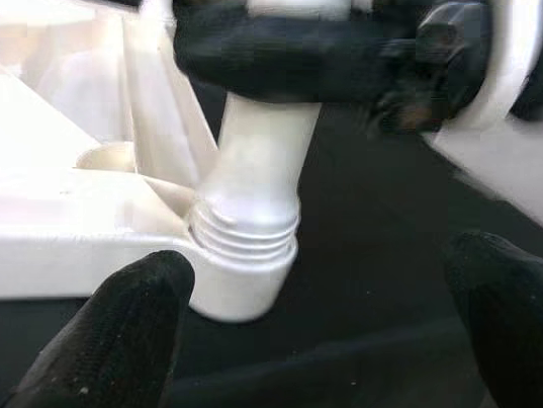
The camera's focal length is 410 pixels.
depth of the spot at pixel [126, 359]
Approximately 2.6 inches.
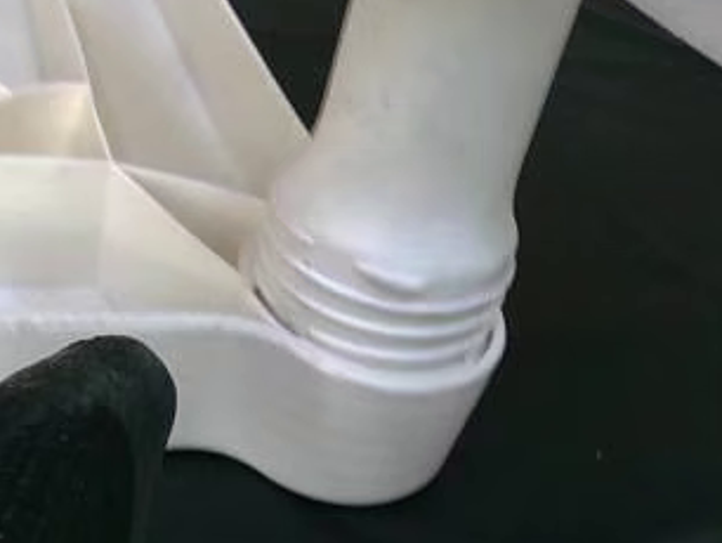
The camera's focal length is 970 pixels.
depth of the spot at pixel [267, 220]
Approximately 7.2 inches.
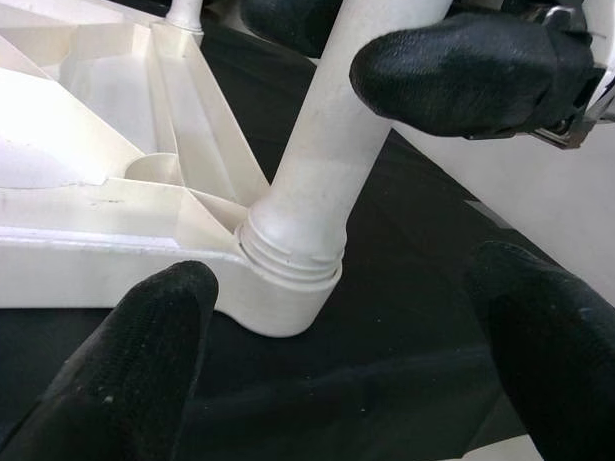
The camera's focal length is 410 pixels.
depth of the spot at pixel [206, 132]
Approximately 11.6 inches.
